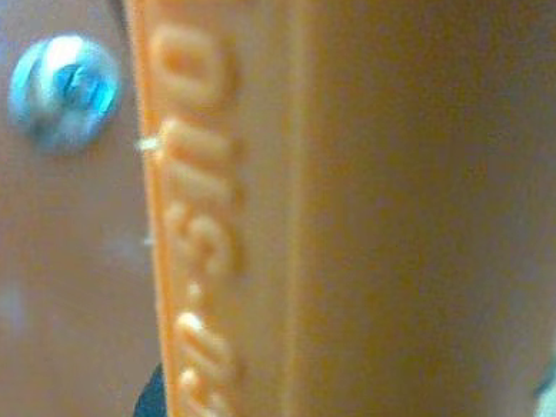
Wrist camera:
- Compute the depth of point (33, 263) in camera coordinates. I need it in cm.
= 34.6
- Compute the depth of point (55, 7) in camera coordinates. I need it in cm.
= 33.1
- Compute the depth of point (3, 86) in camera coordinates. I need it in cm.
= 32.4
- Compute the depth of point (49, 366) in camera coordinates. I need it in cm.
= 35.9
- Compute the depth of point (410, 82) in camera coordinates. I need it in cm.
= 4.4
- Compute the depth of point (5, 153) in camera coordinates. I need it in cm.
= 32.9
